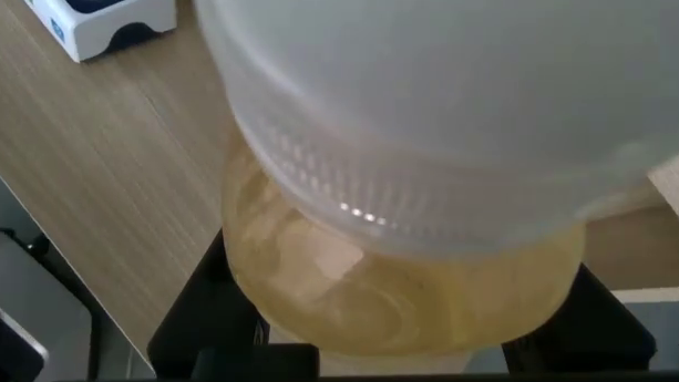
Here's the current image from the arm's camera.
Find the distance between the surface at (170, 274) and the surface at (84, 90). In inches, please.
About 7.6 in
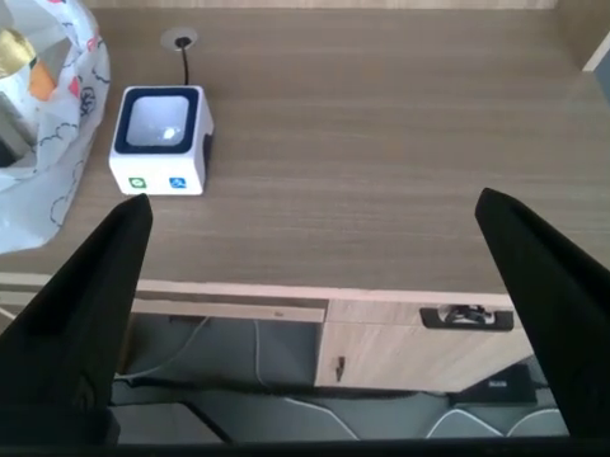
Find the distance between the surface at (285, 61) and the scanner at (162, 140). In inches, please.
About 9.6 in
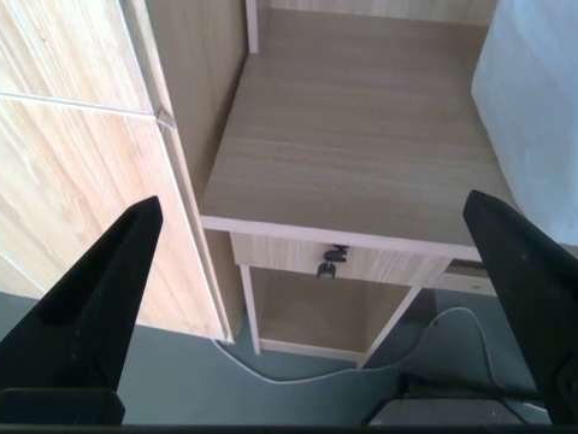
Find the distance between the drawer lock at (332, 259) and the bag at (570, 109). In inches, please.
About 11.0 in
